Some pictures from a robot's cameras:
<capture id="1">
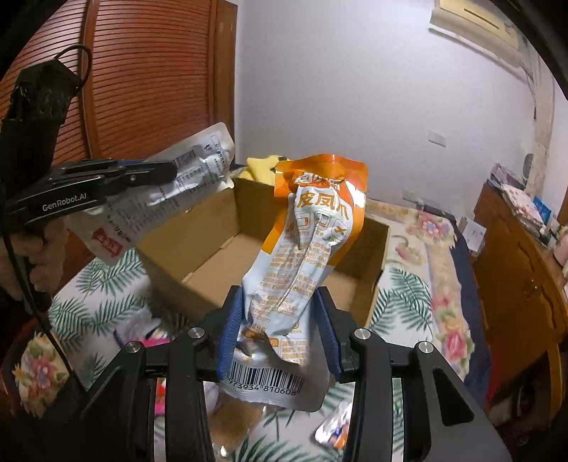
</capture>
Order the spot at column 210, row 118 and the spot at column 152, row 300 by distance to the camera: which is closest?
the spot at column 152, row 300
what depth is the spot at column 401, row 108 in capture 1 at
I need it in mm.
1371 mm
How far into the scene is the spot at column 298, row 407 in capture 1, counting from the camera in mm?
91 mm
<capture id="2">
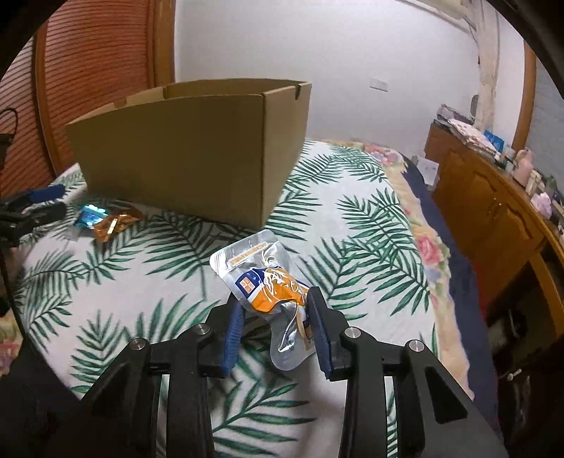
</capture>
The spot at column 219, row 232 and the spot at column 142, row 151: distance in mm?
113 mm
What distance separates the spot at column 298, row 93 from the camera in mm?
210 mm
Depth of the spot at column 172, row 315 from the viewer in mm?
136 mm
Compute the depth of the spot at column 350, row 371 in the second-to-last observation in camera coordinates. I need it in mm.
61 mm
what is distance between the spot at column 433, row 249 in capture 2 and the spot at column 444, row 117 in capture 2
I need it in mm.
1592 mm
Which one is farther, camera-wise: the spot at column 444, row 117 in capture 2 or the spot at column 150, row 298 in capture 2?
the spot at column 444, row 117 in capture 2
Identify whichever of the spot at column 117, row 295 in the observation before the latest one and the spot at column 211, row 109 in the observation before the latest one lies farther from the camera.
the spot at column 211, row 109 in the observation before the latest one
